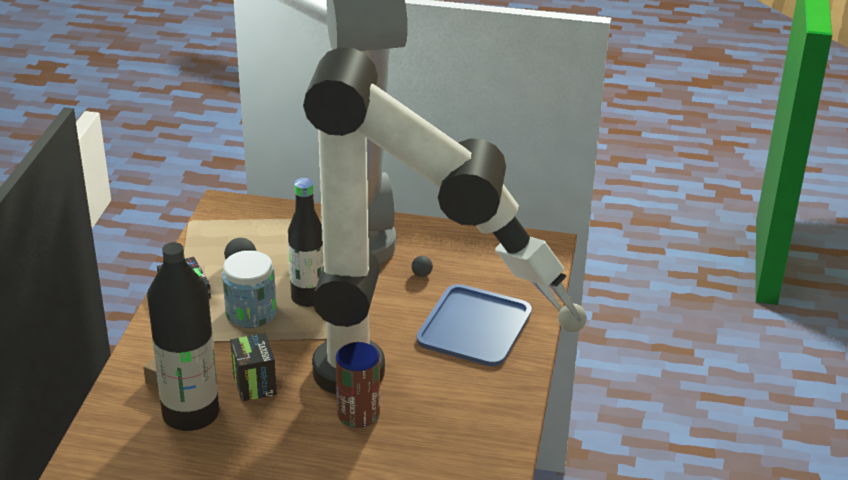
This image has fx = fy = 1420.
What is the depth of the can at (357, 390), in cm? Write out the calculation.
Physical span ~ 13.3 cm
Opposite edges: (357, 342), (357, 427)
Apparent span = 427 - 342 = 85 px
Depth = focal length * physical span / apparent span = 1420 * 13.3 / 85 = 222.2 cm
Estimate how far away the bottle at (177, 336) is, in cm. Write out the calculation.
Physical span ~ 8.6 cm
Opposite edges: (152, 339), (211, 333)
Apparent span = sqrt((211 - 152)**2 + (339 - 333)**2) = 59 px
Depth = focal length * physical span / apparent span = 1420 * 8.6 / 59 = 207.0 cm
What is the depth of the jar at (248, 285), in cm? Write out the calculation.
Physical span ~ 12.5 cm
Opposite edges: (246, 251), (251, 327)
Apparent span = sqrt((251 - 246)**2 + (327 - 251)**2) = 76 px
Depth = focal length * physical span / apparent span = 1420 * 12.5 / 76 = 233.6 cm
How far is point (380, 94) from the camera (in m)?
1.96
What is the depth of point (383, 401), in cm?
221.4
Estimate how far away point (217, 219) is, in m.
2.61
